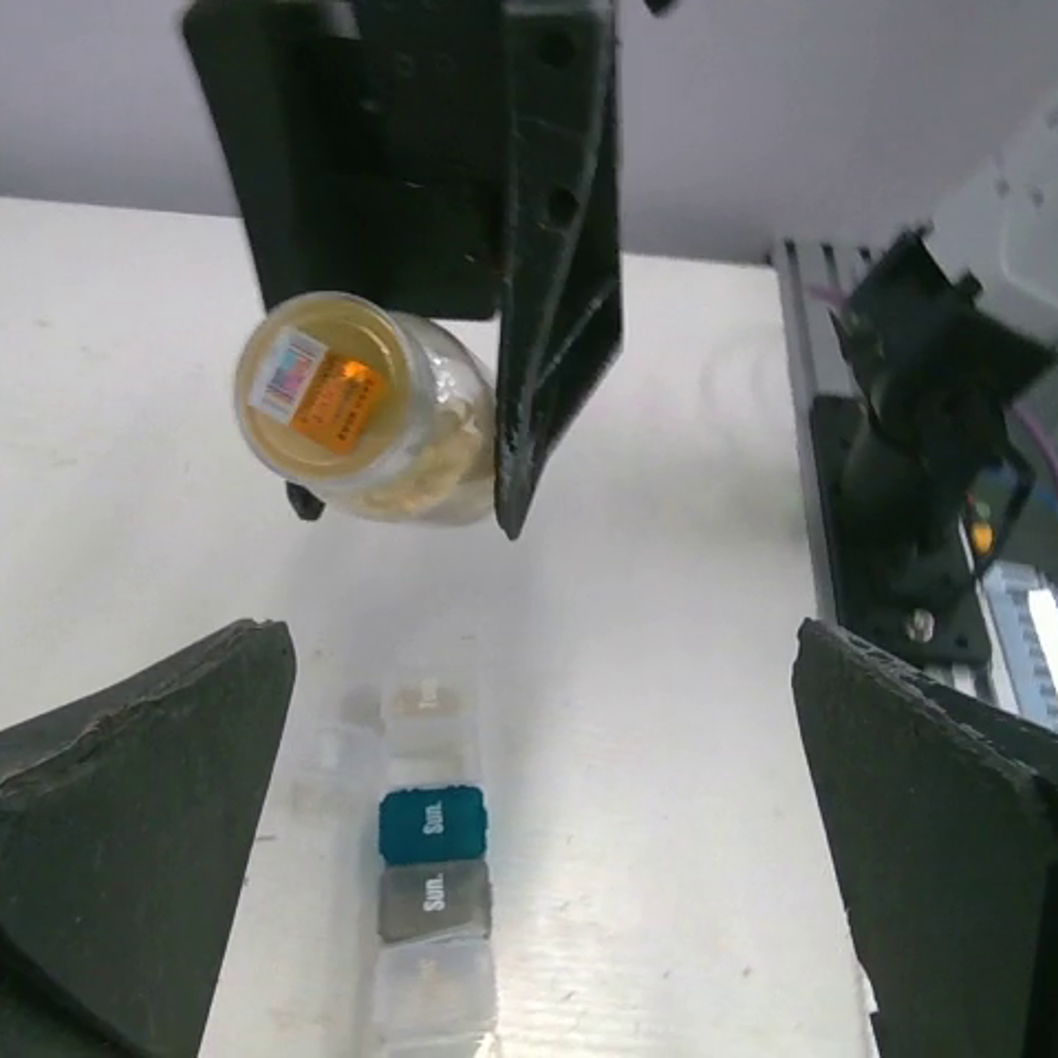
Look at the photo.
Calculate the distance from the strip at (430, 992) to the teal-blue cube at (430, 823).
5.7 cm
Looking at this photo, what's the depth of the strip at (430, 992)?
30.1 cm
How long is the orange label at (333, 386) please?
1.9 cm
Determine whether the orange label at (333, 386) or the grey cube at (433, 900) is closer to the camera.
The orange label
How broad is the orange label at (333, 386)?
1.3 cm
